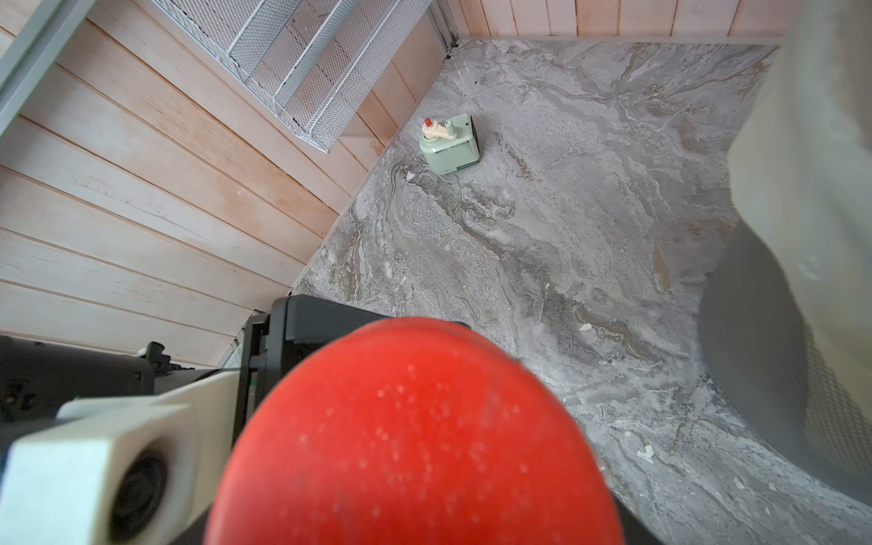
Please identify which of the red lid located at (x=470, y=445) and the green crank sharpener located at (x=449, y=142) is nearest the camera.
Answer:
The red lid
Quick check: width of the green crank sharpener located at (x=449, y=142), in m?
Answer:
0.089 meters
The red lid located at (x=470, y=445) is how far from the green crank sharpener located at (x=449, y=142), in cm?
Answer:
46.7 centimeters
